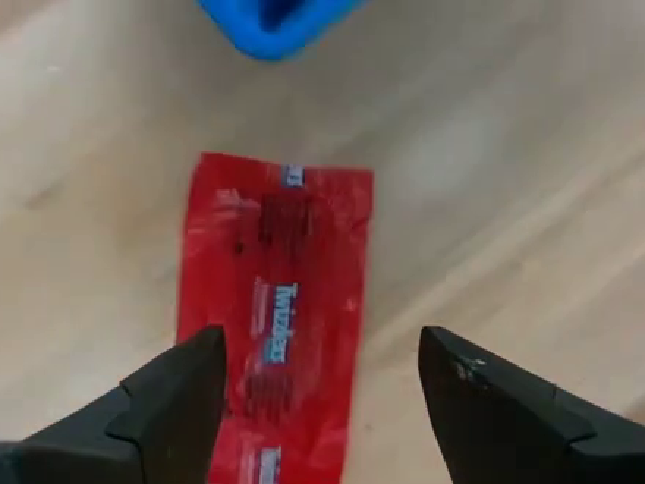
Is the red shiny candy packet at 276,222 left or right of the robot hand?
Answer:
left
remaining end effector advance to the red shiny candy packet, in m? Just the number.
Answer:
0.056
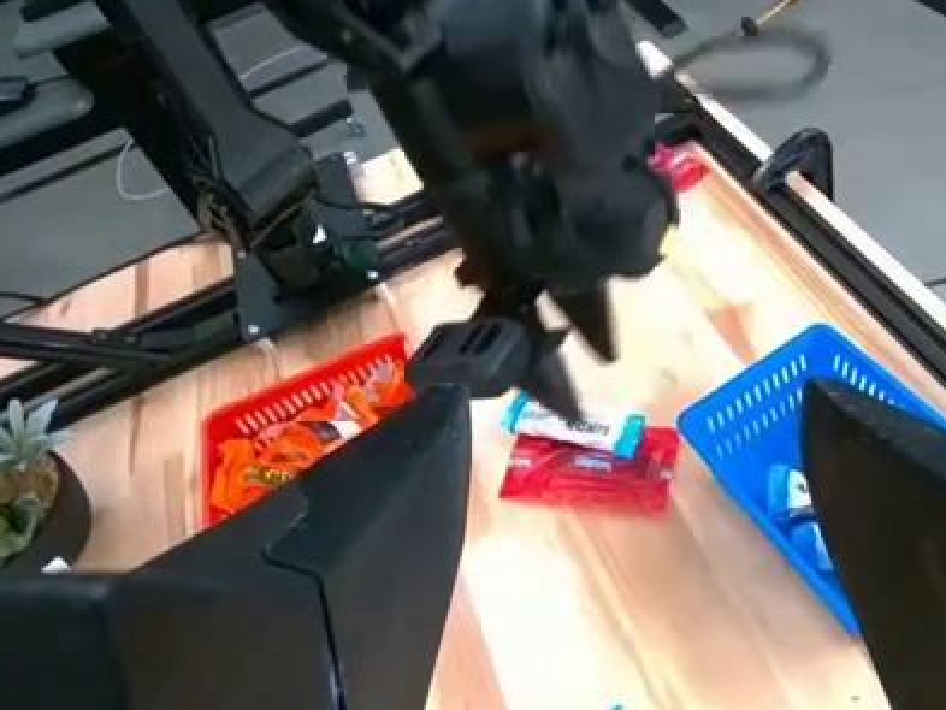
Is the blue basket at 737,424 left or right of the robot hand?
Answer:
right
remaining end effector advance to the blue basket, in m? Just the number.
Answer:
0.320
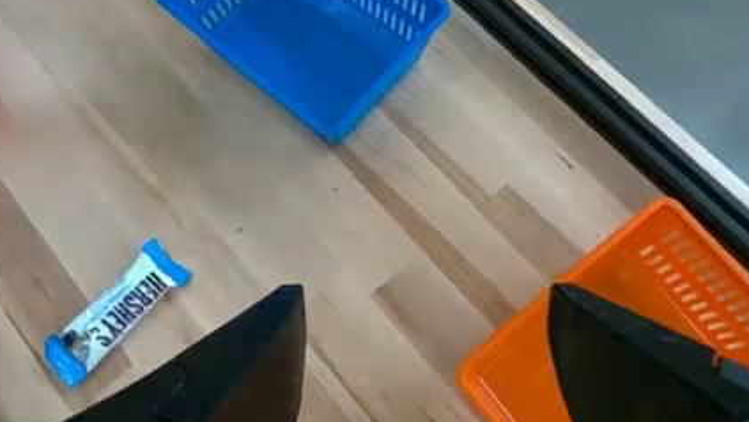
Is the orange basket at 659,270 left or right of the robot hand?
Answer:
right
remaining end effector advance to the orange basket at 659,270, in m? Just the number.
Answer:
0.214
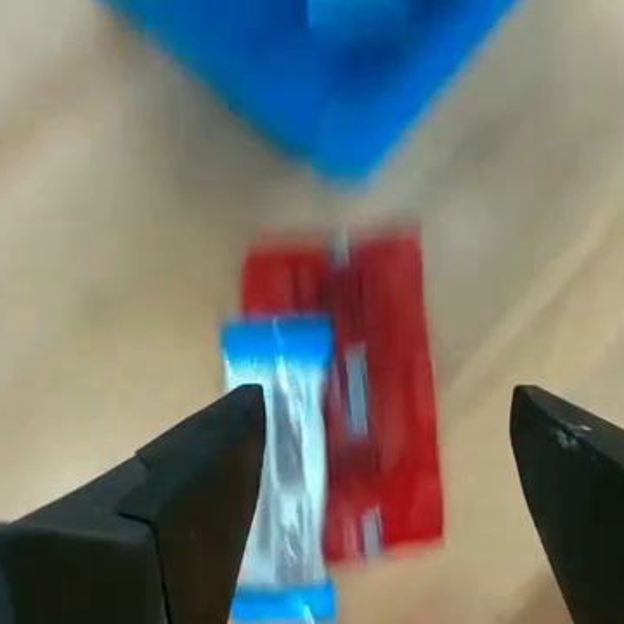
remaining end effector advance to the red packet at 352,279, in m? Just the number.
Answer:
0.081
